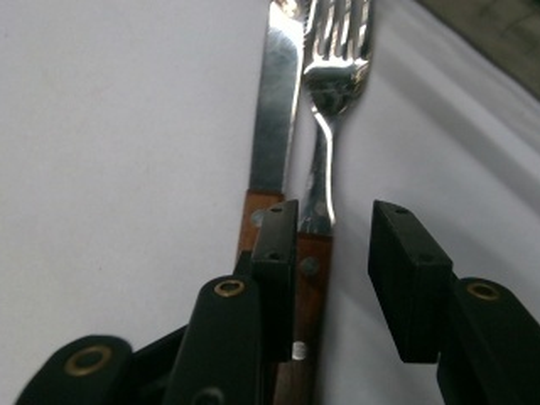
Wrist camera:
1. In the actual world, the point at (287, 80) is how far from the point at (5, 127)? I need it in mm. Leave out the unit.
113
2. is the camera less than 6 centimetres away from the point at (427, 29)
No
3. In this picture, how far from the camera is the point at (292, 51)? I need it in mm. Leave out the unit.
135
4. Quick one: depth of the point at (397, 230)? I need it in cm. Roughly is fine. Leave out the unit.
8
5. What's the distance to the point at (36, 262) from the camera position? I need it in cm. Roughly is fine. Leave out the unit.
14
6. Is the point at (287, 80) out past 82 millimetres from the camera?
Yes
